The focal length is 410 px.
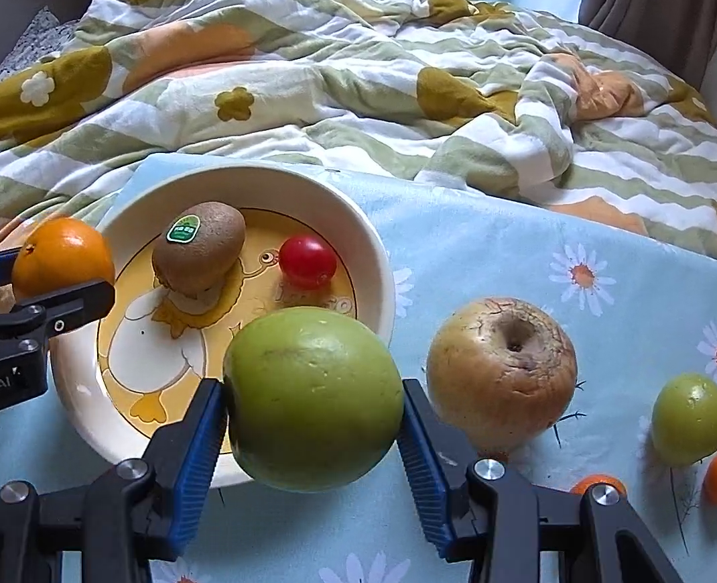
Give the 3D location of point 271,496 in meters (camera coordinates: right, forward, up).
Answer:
(-0.042, 0.188, -0.104)

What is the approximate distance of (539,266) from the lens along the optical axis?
258 millimetres

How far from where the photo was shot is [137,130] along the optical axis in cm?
58.2

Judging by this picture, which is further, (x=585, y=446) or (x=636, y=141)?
(x=636, y=141)

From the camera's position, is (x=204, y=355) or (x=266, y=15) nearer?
(x=204, y=355)

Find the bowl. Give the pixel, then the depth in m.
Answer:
(373, 245), 0.221 m

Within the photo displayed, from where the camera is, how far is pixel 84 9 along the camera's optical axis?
0.944 metres

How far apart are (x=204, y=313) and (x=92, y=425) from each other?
0.306 feet

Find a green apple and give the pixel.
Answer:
(313, 399)

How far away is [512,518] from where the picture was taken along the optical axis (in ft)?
0.218

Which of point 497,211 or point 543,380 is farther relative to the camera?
point 497,211

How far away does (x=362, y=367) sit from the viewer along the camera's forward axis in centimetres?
9.9

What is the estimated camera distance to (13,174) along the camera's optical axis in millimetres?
524

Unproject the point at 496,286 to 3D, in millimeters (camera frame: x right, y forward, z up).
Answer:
(88, 250, 3)

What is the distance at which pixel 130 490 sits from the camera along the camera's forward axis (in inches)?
2.59

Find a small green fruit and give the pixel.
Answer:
[689,419]

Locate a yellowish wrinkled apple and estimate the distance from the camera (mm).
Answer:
(504, 372), 158 mm

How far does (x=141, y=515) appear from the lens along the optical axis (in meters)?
0.064

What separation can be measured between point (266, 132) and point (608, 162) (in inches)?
22.77

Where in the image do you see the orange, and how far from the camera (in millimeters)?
(61, 258), 151 millimeters

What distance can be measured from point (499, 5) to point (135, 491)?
1209 millimetres

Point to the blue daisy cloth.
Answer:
(541,258)

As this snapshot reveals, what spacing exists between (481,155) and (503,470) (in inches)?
17.59
